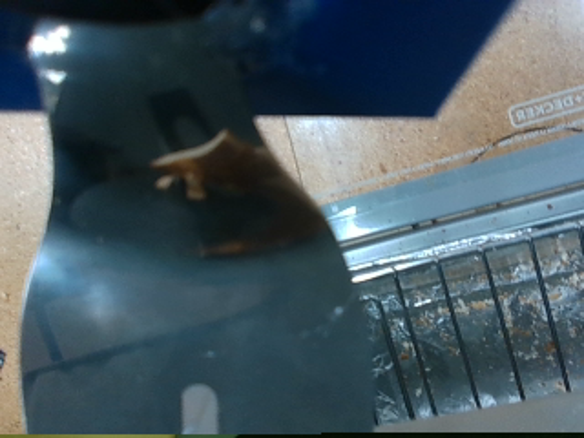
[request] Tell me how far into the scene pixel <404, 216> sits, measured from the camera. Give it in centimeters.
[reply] around 29cm
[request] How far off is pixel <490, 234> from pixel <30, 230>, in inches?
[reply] around 13in
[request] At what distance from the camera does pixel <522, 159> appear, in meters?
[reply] around 0.28m
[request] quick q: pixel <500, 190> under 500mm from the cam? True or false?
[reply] true
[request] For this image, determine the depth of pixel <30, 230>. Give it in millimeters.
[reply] around 421mm
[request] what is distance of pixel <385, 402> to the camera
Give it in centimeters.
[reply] around 31cm
